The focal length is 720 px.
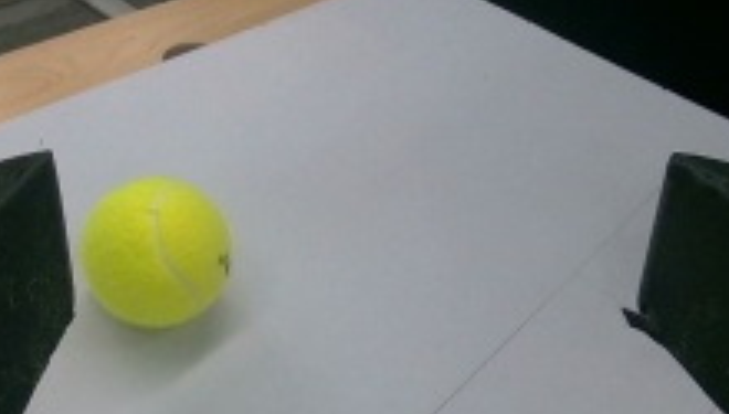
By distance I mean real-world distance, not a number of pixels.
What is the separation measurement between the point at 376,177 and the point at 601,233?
13.9 cm

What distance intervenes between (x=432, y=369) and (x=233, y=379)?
0.093 m

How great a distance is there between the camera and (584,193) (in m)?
0.469

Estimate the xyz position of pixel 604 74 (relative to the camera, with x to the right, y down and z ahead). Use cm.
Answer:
(19.0, -10.5, 59.6)

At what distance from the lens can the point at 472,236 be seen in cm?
41.3

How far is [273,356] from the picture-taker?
0.318 meters

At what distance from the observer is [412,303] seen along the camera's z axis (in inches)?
14.28

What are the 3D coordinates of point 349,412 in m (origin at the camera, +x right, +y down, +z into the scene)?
(-0.007, 0.088, 0.304)

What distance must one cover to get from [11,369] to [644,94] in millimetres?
573

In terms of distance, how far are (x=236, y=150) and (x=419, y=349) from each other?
170mm

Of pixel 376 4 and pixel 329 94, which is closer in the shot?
pixel 329 94

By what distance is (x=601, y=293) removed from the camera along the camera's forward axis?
0.399m

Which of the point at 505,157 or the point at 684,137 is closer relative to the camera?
the point at 505,157

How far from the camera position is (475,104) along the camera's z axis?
533 mm

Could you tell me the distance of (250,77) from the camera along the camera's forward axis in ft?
1.634

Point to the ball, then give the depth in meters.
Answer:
(157,253), 0.285 meters

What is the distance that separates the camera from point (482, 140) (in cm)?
49.5

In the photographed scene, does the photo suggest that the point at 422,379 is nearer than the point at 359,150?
Yes
